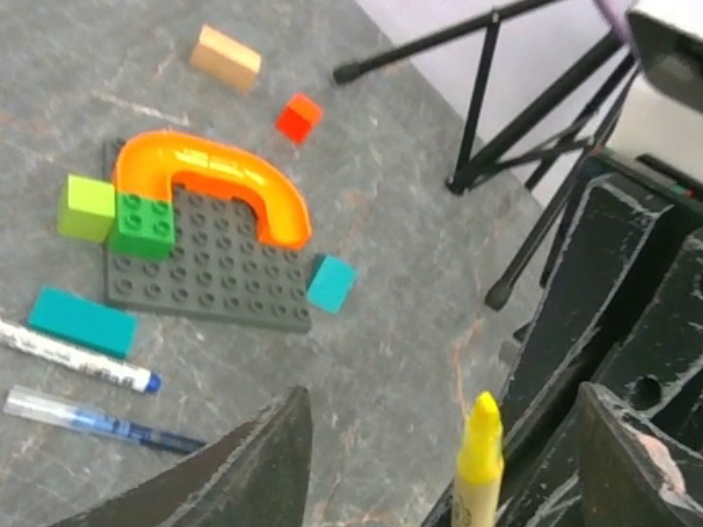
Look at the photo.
1. Which way should the blue pen seen at (x=33, y=405) be pushed to move it toward the nearest side edge of the photo, left or right?
Left.
2. A robot ignoring depth compares the image sizes of the blue pen seen at (x=33, y=405) and the short pale yellow pen cap seen at (x=481, y=450). Would it underestimate or overestimate the true size of the short pale yellow pen cap seen at (x=481, y=450) relative to the blue pen seen at (x=33, y=405)?
Overestimate.
3. Suppose the short pale yellow pen cap seen at (x=481, y=450) gets flicked horizontally so it leaves the picture as soon as possible. Does it go left or right?
Right.
4. If a sheet were pulled sideways across the picture so it covered the blue pen seen at (x=33, y=405) before the short pale yellow pen cap seen at (x=481, y=450), which side would it come from, right or left?
Left.
